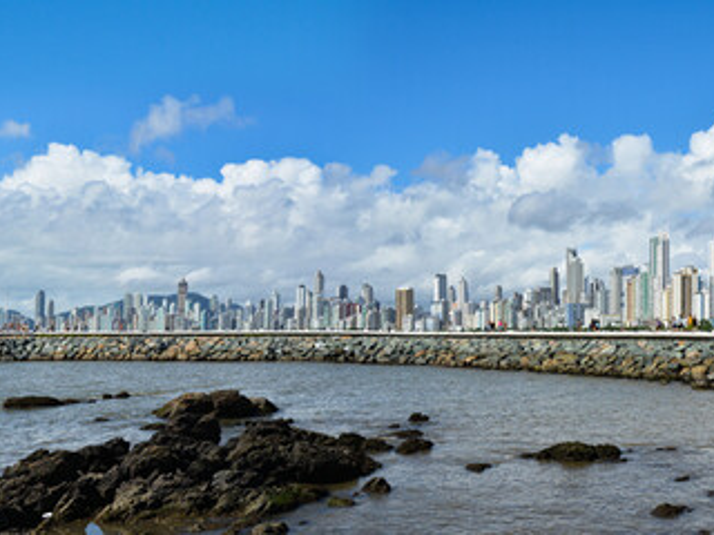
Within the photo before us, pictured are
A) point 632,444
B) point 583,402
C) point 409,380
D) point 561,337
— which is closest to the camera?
point 632,444

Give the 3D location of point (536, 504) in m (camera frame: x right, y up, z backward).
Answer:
(3.30, -4.50, -17.79)

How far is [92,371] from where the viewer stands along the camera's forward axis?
245 ft

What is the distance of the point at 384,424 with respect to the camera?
105 ft

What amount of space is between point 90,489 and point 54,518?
122cm

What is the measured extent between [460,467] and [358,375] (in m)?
44.4

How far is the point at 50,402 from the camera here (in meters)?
39.2

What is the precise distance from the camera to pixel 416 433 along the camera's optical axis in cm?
2851

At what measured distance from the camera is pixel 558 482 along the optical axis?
20.2 metres

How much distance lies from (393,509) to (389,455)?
6.68m

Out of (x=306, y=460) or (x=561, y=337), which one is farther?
(x=561, y=337)

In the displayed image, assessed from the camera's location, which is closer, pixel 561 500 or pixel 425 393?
pixel 561 500

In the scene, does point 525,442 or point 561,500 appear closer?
point 561,500

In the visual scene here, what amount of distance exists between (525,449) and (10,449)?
14556 mm

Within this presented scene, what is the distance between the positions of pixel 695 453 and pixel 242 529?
14.1 meters

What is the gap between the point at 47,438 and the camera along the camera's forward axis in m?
27.6

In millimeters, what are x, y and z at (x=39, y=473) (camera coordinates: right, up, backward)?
(-6512, -4259, -17646)

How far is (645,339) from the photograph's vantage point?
70644mm

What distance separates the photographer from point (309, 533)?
15062mm

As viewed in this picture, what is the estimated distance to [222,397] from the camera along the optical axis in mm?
33708

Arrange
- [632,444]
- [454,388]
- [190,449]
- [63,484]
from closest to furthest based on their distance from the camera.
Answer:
1. [63,484]
2. [190,449]
3. [632,444]
4. [454,388]

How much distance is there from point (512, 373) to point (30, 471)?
5287 cm

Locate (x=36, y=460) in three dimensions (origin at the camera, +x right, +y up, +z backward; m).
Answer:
(-7.13, -4.33, -19.19)
